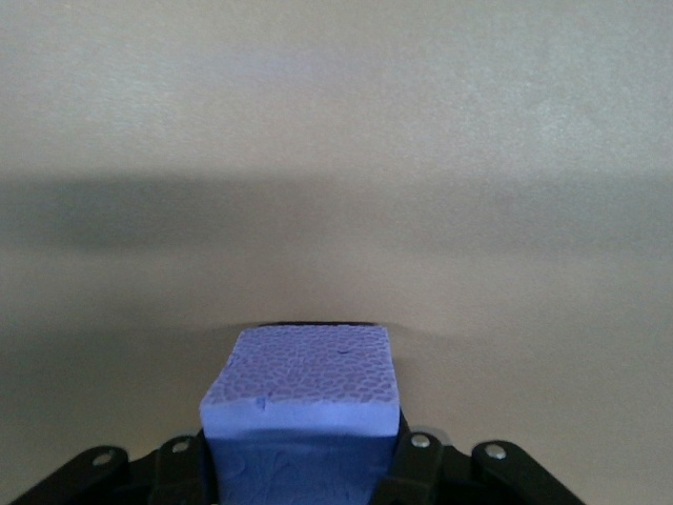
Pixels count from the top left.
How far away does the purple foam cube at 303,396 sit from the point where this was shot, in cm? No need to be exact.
It's roughly 12cm from the lens.
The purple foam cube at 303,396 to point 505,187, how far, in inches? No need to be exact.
Around 4in, point to point.
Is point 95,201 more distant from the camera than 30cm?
No.
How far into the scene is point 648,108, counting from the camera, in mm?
Maybe 152mm.
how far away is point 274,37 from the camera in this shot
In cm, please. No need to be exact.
Point 274,37 sits about 15cm away.
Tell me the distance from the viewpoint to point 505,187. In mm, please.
Maybe 160mm.
